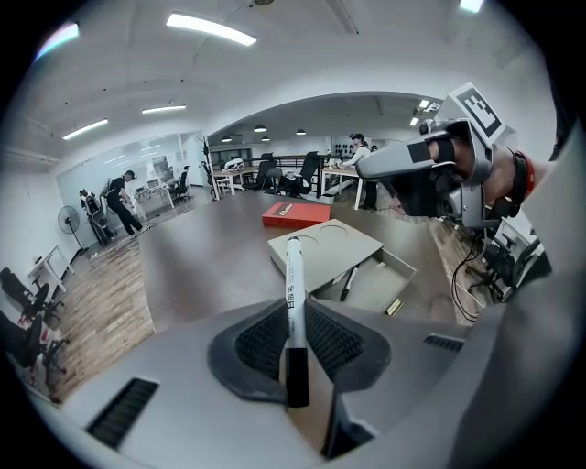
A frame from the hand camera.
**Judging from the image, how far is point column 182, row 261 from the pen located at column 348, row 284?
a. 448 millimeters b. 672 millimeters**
a

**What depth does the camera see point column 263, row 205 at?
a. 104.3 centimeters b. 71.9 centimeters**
b

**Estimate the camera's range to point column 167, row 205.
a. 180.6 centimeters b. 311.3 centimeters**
b

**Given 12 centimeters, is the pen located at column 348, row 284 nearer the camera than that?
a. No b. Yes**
a

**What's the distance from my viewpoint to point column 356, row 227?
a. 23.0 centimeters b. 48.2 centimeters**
b

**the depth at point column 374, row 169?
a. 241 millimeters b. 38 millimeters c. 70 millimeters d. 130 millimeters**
d

